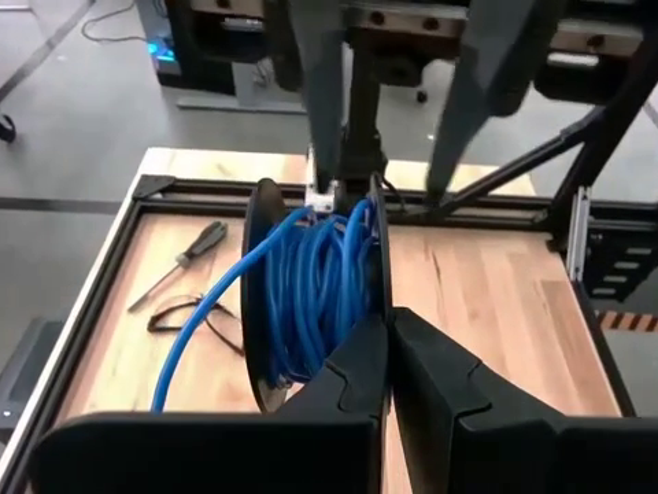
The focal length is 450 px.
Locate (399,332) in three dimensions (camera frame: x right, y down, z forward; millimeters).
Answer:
(14, 17, 88)

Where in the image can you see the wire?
(170,357)

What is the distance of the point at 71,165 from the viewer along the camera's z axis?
2045mm

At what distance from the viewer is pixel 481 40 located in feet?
0.435

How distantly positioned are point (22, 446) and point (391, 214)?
23.63 inches

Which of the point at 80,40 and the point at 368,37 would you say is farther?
the point at 80,40

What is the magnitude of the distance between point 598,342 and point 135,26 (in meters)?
3.292

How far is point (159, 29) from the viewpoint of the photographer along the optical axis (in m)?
2.305

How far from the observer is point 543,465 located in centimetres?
3.8

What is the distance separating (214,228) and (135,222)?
13.8 cm

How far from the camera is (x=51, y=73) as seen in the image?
257.5cm

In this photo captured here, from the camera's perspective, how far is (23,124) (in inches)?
88.53

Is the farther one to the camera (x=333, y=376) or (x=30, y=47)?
(x=30, y=47)

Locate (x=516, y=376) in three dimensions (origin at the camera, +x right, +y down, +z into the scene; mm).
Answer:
(260, 180, 603)

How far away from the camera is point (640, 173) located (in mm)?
2200

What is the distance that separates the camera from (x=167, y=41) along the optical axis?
2345 millimetres

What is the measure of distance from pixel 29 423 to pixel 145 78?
96.24 inches

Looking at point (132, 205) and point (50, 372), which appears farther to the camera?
point (132, 205)
